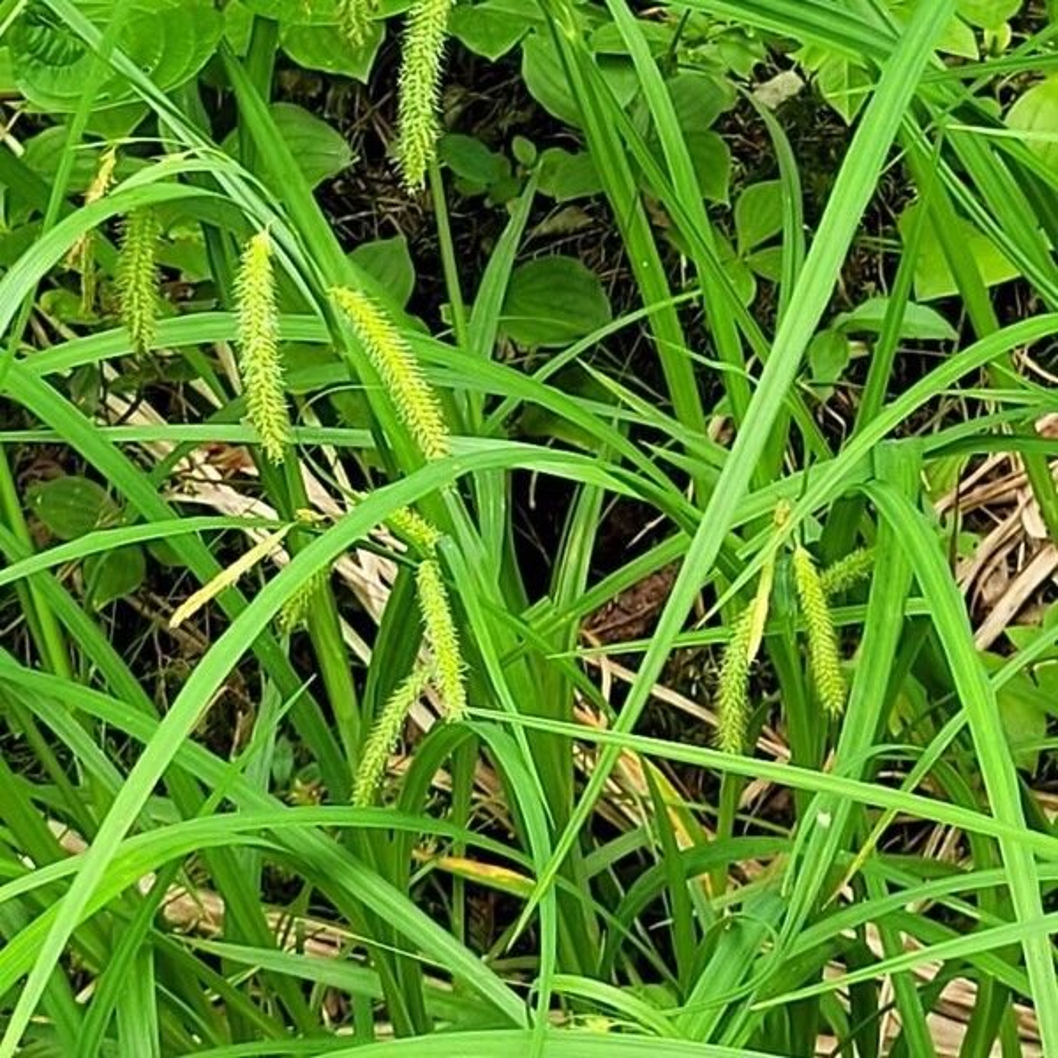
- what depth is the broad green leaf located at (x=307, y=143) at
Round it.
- 57 cm
